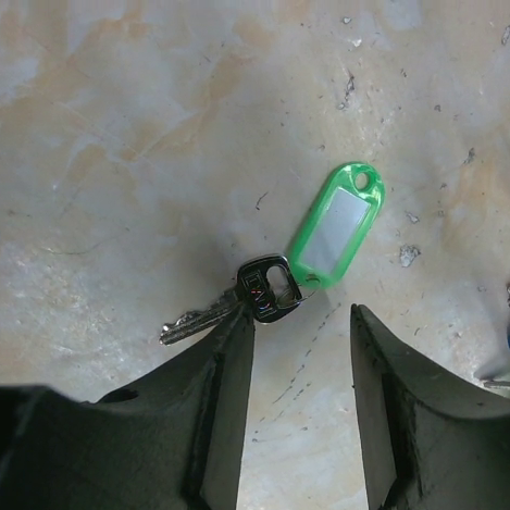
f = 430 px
Depth-wise, along the approach, the green tag at (336, 225) lies in front of the fingers by 2.8 centimetres.
For alignment with the green tag at (336, 225), the direction of travel is right.
